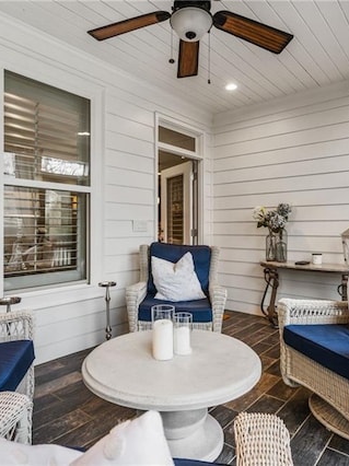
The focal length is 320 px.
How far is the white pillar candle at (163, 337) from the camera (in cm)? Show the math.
Edge pixels: (162, 319), (162, 360)
True size: about 20.5 cm
Size in pixels = 360 - 319 = 41 px
Distance from the camera = focal length * true size / size in pixels = 320 * 20.5 / 41 = 160.0 cm
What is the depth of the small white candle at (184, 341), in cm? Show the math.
Edge pixels: (182, 326), (183, 355)
True size: about 14.8 cm
Size in pixels = sqrt((183 - 182)^2 + (355 - 326)^2) = 29 px
Distance from the camera = focal length * true size / size in pixels = 320 * 14.8 / 29 = 163.3 cm
